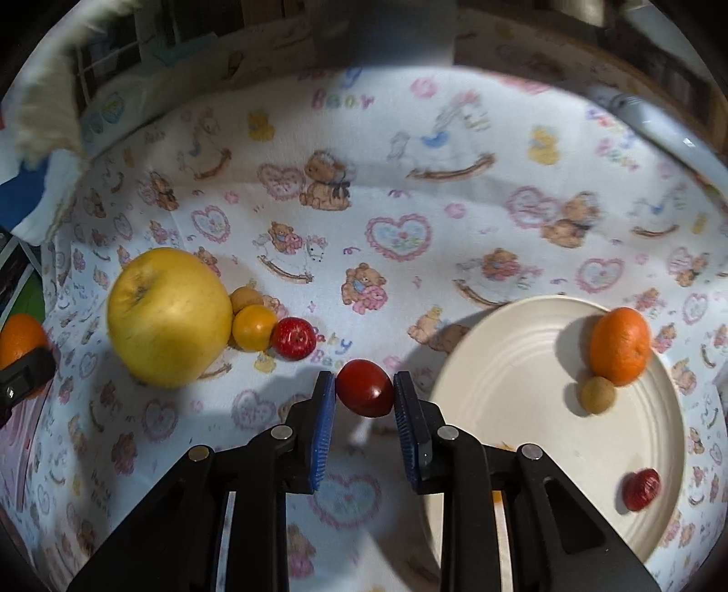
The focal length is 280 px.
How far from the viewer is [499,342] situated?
0.474 feet

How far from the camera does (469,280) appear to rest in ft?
0.53

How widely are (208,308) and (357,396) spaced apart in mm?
91

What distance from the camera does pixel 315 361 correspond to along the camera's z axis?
16.5cm

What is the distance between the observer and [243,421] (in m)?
0.14

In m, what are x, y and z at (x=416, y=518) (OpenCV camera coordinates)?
(0.025, 0.102, 0.105)

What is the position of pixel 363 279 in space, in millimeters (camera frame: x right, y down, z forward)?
(0, -17, 176)

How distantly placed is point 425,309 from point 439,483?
0.404 ft

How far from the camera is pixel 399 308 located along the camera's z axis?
0.18 metres

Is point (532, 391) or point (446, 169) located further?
point (532, 391)

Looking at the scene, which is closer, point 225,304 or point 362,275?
point 225,304

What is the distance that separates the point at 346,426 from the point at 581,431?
138 millimetres

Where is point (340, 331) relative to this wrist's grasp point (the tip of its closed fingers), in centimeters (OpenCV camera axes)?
(-1.6, -2.1, 4.8)

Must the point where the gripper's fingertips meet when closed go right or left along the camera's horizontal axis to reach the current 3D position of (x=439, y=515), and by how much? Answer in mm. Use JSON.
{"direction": "right", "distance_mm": 30}

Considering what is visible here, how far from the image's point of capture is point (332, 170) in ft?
0.41

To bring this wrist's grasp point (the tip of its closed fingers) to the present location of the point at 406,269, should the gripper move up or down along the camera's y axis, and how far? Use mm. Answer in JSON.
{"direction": "up", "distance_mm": 59}

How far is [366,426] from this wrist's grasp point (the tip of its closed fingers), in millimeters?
28

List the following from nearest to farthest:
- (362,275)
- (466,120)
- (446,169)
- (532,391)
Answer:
(466,120) < (446,169) < (532,391) < (362,275)

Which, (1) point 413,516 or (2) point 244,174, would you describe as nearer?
(1) point 413,516

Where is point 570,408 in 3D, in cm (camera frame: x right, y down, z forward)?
(12.1, 6.0, 12.3)

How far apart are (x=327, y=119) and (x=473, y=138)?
0.06 meters

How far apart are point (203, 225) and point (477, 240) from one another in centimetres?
18.3

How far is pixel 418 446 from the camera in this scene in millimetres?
69

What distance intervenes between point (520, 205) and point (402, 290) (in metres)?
0.09

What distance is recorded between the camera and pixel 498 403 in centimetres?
13.2

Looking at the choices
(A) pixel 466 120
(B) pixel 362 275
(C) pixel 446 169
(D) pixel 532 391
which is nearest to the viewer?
(A) pixel 466 120

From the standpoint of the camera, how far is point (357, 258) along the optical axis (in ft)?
0.55
